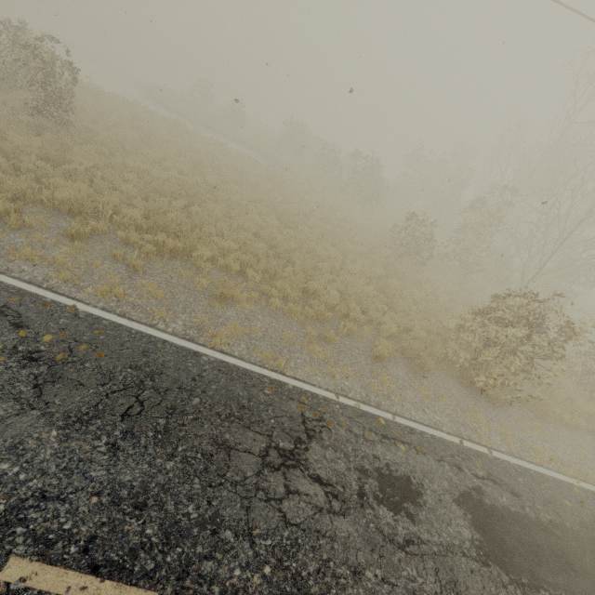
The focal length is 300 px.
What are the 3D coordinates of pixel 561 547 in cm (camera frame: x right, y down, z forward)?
(494, 466, 556)

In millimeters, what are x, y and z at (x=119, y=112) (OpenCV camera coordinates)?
(-10641, -11085, 17781)

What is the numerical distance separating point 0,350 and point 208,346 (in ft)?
10.4

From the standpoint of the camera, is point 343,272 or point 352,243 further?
point 352,243

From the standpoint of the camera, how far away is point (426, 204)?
89.1 ft

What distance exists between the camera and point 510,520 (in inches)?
221

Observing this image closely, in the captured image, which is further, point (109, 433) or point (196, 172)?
point (196, 172)

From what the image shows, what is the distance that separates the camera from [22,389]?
4227 millimetres

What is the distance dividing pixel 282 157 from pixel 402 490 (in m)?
26.7

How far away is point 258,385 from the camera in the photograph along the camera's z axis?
593 centimetres

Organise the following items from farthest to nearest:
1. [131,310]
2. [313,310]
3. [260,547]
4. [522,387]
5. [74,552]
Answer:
1. [522,387]
2. [313,310]
3. [131,310]
4. [260,547]
5. [74,552]

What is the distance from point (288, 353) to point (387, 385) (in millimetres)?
2734

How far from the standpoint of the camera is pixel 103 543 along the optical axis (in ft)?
10.8

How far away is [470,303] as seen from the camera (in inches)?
548

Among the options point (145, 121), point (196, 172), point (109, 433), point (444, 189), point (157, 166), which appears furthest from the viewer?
point (444, 189)

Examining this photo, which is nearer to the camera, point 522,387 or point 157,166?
point 522,387

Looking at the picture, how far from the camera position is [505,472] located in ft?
21.6

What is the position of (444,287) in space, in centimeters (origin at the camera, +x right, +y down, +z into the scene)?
(759, -50, 1533)

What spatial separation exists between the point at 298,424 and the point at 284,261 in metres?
6.22

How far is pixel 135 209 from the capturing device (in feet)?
29.8

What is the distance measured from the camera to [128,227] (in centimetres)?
900
